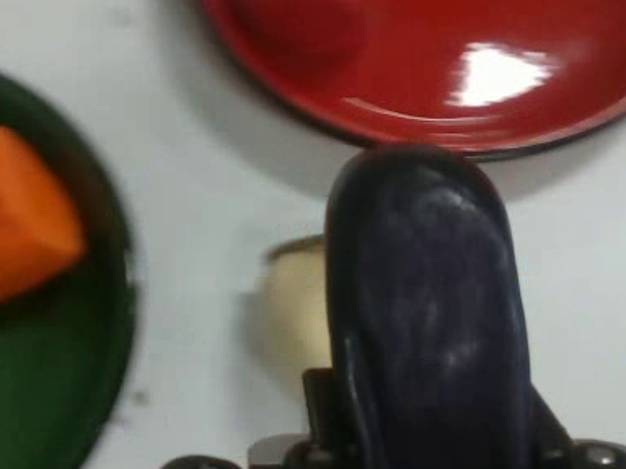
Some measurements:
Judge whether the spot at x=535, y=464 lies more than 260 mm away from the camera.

no

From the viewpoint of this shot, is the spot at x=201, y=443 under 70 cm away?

yes

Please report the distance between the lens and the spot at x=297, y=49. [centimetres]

42.8 cm.

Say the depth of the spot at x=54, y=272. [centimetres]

That's 39.1 cm.

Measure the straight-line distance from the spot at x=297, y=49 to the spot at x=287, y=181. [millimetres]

Approximately 57 mm.

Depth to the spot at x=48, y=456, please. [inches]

Looks like 15.0 in.

